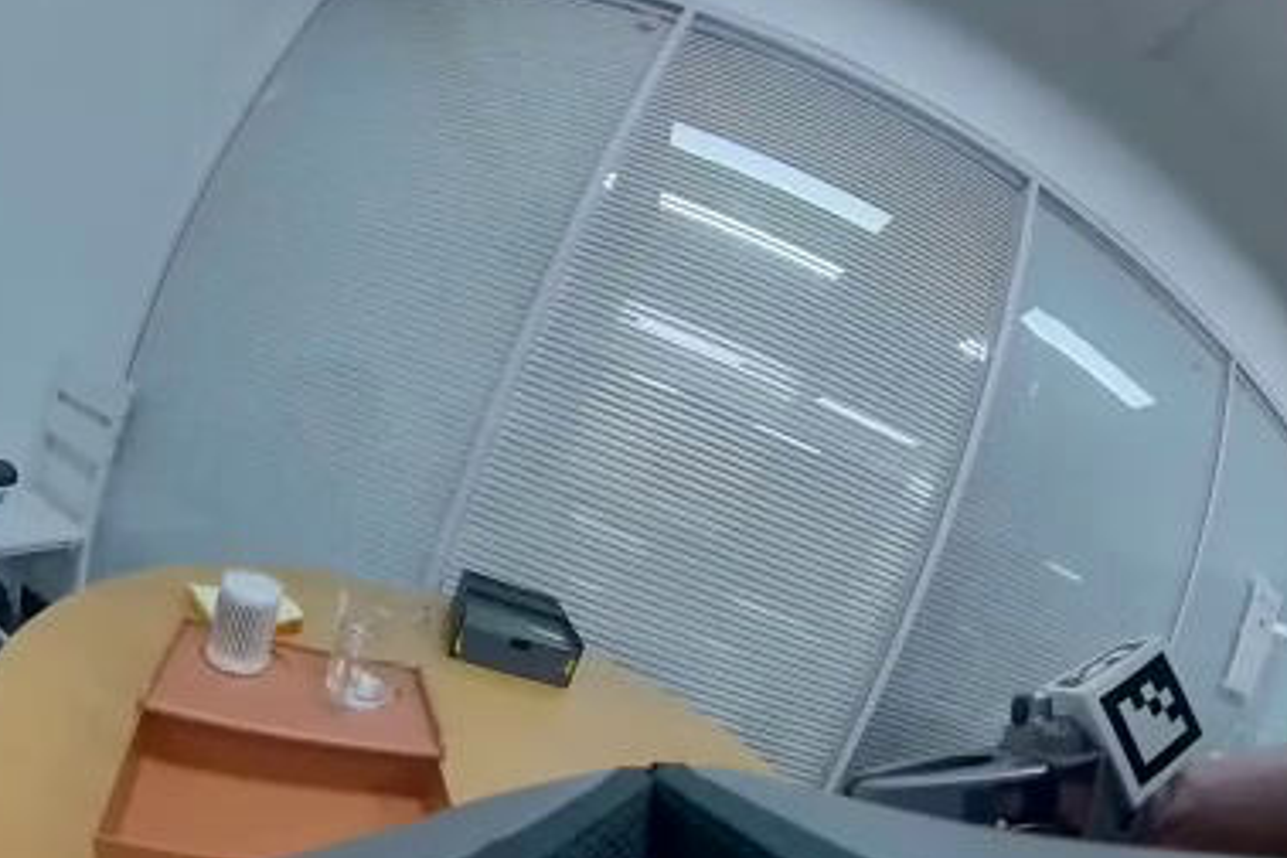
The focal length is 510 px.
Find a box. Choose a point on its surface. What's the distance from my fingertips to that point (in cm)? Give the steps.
Where the fingertips would meet: pixel (670, 735), depth ≈ 11.0 cm
Box: pixel (505, 628), depth ≈ 79.4 cm
Forward = object depth − fingertip depth = 79.4 − 11.0 = 68.4 cm
Right of the fingertips ≈ -21.5 cm
Down from the fingertips ≈ 15.2 cm
Straight-line distance = √(forward² + right² + down²) = √(68.4² + (-21.5)² + 15.2²) = 73.3 cm
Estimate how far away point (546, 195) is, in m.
1.128
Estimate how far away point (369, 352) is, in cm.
111.9
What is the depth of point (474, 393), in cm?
113.1
